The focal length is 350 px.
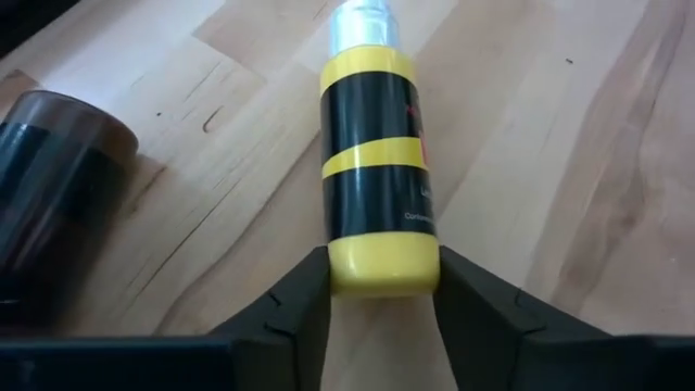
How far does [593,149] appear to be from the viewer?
0.14 metres

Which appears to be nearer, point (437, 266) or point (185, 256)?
point (437, 266)

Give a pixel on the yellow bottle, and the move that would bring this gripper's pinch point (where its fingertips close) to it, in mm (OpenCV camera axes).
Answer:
[378,163], offset (-2, -29, -13)

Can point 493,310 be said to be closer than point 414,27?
Yes

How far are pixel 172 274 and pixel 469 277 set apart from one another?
93 mm

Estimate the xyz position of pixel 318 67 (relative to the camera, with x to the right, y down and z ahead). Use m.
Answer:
(-0.013, -0.055, 0.146)

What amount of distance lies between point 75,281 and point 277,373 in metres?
0.10

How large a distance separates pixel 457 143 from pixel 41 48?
0.18 meters

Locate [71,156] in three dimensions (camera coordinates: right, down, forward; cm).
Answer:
(-8.0, -1.2, 10.0)

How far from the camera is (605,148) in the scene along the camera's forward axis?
0.14 m

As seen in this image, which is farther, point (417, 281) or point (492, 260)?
point (492, 260)

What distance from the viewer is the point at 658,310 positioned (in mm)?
115

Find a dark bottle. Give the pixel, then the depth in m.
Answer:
(54, 173), 0.097 m

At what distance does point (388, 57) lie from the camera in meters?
0.11

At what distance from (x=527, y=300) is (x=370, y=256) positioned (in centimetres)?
3.6

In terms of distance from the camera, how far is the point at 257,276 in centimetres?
11.6

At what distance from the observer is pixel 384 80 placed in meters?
0.11

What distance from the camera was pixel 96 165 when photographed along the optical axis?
0.11 m

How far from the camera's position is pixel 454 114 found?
0.459 ft
